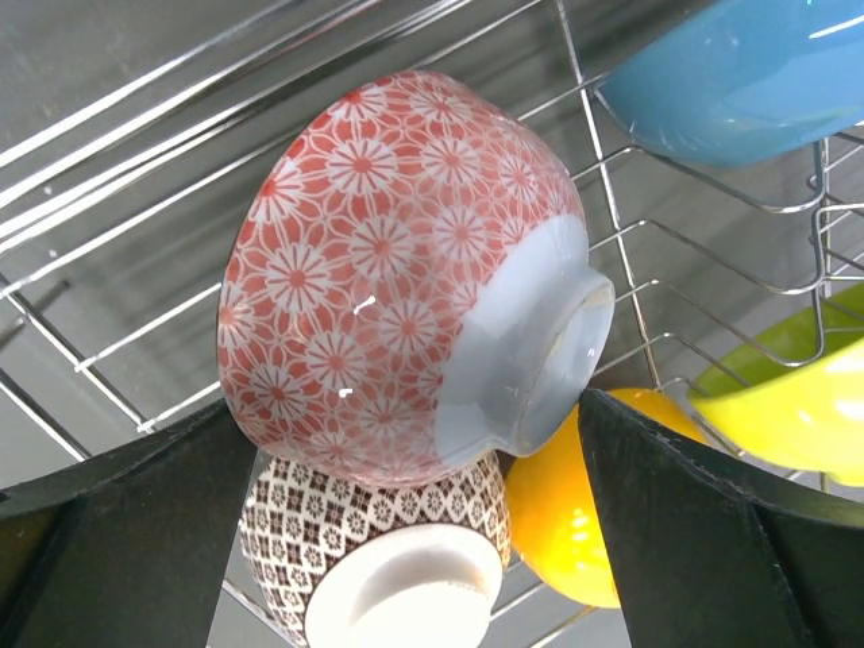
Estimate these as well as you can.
**Question:** How far from the camera would you say the blue bowl at 729,69 is?
**Answer:** 13.3 cm

**Question:** Does a 20 cm opening suffice to grasp the pinkish-red bowl at 393,270 across its width?
**Answer:** yep

**Question:** Quick one: depth of the upturned brown-lattice bowl at 380,542?
**Answer:** 17.3 cm

**Question:** What distance is there between the orange bowl at 581,528 and the pinkish-red bowl at 393,270?
**Answer:** 16.1 cm

**Question:** Please compute the straight-line distance between the yellow-green bowl at 783,407 and the upturned brown-lattice bowl at 380,542.
**Answer:** 15.4 cm

